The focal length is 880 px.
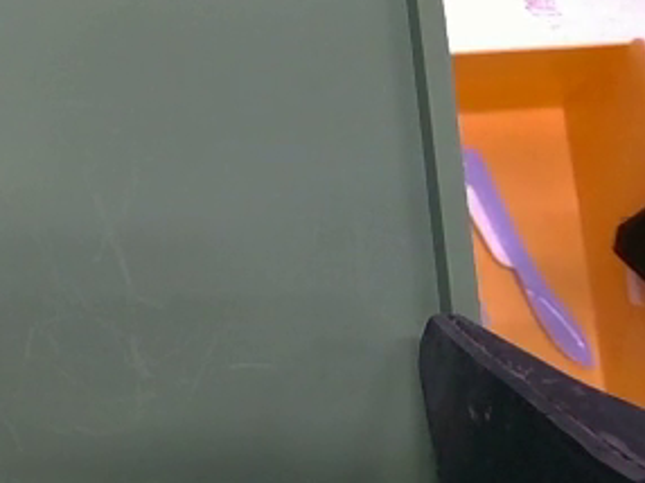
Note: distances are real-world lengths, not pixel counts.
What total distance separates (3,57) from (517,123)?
0.30 metres

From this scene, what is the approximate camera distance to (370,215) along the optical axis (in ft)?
0.54

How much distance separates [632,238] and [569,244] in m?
0.07

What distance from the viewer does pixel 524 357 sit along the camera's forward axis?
12.6 centimetres

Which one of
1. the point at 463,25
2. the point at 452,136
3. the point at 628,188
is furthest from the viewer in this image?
the point at 463,25

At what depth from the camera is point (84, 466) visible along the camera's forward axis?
0.14m

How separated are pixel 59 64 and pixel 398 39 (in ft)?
0.22

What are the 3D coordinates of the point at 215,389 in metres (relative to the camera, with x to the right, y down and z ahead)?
(-0.019, 0.026, 0.153)

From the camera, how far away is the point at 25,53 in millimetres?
160

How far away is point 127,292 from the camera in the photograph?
154mm

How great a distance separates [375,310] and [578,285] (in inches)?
10.33

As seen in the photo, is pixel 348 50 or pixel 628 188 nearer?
pixel 348 50

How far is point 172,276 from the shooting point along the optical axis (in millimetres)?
156

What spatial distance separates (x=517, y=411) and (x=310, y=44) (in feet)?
0.29

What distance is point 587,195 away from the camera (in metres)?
0.41

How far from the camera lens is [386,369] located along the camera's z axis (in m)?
0.16

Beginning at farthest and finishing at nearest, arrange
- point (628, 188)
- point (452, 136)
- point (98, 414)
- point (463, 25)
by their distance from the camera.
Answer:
point (463, 25) > point (628, 188) > point (452, 136) > point (98, 414)

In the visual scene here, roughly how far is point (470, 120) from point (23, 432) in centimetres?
30.4

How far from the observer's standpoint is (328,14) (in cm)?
17.4

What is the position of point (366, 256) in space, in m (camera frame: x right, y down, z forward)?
(0.008, 0.003, 0.164)

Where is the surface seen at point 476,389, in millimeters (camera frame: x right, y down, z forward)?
(21, 21, 127)

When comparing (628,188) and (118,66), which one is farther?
(628,188)

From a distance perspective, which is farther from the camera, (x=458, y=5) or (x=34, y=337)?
(x=458, y=5)
